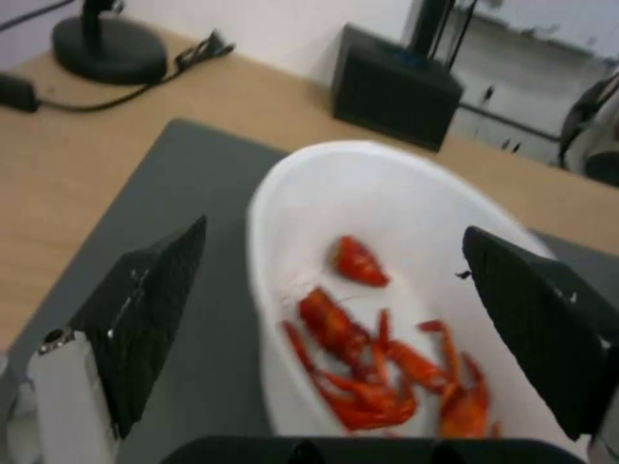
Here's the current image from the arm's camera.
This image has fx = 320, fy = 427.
Operator: Nearer to camera: the bowl seen at (387, 194), or the point at (571, 38)?
Robot: The closer one is the bowl seen at (387, 194).
Operator: How far into the scene is the point at (261, 68), counting from the camera?
Robot: 24.5 inches from the camera.
Operator: How far off is the point at (230, 152) from whoever took this picture?
Robot: Maybe 16.0 inches.
